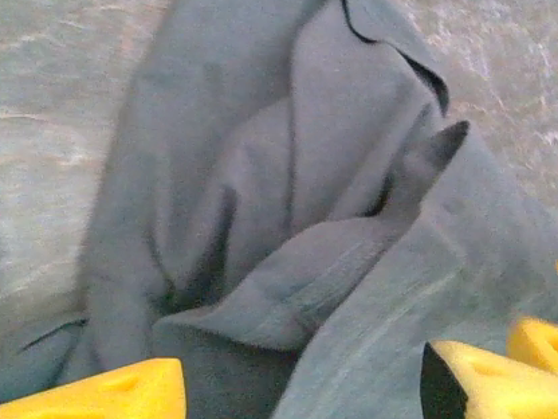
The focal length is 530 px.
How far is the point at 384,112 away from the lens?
0.726 ft

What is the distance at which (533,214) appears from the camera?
0.660 feet

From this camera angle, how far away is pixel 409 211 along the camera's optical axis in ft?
0.602

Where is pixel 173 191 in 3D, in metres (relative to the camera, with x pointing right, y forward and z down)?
(-0.046, 0.232, -0.008)

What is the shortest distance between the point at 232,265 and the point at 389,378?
7.0 centimetres

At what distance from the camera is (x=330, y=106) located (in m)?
0.224

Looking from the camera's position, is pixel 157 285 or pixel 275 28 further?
pixel 275 28

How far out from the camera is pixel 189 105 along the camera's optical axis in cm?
24.7

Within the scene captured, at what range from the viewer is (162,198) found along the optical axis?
23.0cm

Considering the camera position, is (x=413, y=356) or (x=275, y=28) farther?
(x=275, y=28)

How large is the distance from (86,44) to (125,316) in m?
0.118

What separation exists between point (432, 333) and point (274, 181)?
0.271ft

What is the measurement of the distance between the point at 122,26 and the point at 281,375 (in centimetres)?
16.5

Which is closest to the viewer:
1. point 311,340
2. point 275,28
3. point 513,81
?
point 311,340

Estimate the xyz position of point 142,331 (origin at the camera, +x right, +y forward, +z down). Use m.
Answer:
(-0.049, 0.195, 0.044)

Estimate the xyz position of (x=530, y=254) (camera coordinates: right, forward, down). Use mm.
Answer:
(92, 190, 16)

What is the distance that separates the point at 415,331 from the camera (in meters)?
0.184

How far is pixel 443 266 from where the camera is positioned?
17.5 centimetres

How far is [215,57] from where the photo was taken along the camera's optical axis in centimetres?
25.5

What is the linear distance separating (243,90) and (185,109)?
33mm

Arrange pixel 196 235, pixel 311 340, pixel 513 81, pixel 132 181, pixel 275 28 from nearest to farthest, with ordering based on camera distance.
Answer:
1. pixel 311 340
2. pixel 196 235
3. pixel 132 181
4. pixel 275 28
5. pixel 513 81

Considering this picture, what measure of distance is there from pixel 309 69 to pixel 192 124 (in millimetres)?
60

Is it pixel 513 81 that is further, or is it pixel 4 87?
pixel 513 81
